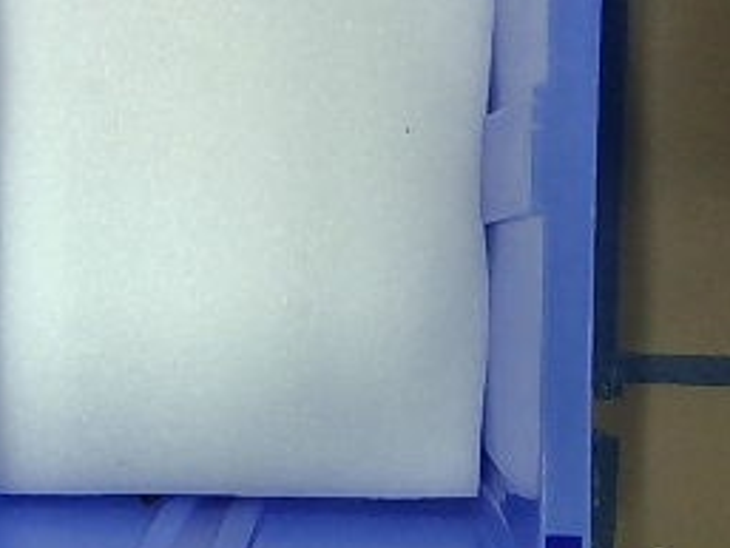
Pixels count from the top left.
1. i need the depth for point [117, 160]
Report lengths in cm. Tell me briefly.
In this image, the depth of point [117, 160] is roughly 41.0 centimeters.
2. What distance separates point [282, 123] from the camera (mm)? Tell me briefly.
Along the camera's viewing axis, point [282, 123] is 411 millimeters out.
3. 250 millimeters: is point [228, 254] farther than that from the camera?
Yes.
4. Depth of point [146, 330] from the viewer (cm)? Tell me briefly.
Seen from the camera, point [146, 330] lies at a depth of 41.0 centimeters.
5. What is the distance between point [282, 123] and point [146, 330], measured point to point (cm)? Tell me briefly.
The segment joining point [282, 123] and point [146, 330] has a length of 7.8 centimeters.
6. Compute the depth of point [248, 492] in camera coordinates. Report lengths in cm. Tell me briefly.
In this image, the depth of point [248, 492] is roughly 41.1 centimeters.
